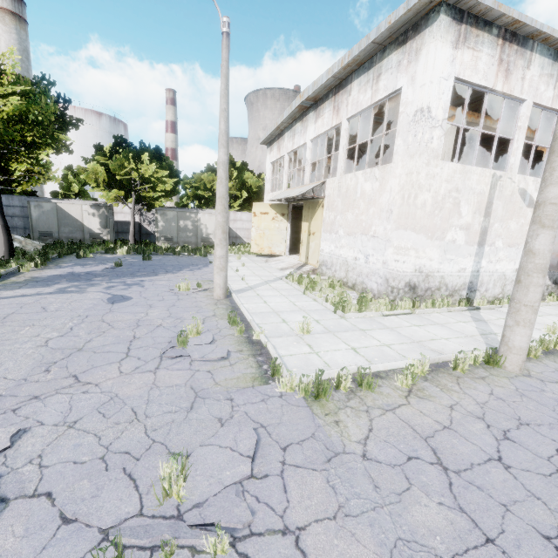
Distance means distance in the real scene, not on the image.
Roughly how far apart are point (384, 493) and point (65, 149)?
2208cm

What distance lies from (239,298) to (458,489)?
8.27m

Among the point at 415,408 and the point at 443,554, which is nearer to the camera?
the point at 443,554

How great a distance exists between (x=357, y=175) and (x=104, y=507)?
43.5 ft

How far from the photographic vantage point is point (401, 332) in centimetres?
809

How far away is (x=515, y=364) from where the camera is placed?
20.0ft

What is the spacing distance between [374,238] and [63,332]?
10830mm

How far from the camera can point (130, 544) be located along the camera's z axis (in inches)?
98.6

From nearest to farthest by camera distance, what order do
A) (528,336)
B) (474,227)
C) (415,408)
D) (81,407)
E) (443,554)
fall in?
(443,554) → (81,407) → (415,408) → (528,336) → (474,227)

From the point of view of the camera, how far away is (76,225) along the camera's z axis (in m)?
22.8

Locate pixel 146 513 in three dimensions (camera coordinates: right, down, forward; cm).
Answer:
(-131, 233, 276)

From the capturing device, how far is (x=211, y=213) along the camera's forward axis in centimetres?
2594

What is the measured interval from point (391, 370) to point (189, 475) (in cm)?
437

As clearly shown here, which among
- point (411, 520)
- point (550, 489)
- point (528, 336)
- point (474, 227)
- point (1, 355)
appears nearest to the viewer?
point (411, 520)

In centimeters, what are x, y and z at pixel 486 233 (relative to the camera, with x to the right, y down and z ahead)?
(838, -185, 1130)

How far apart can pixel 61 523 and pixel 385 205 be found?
1168 cm

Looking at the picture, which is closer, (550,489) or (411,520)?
(411,520)

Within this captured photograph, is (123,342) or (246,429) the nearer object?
(246,429)

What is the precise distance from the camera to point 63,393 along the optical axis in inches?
176

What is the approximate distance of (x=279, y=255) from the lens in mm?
22750

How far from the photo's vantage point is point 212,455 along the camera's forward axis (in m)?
3.44

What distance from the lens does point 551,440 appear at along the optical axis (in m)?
4.13

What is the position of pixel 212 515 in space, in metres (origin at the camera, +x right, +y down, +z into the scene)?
(-0.66, 2.34, 2.76)
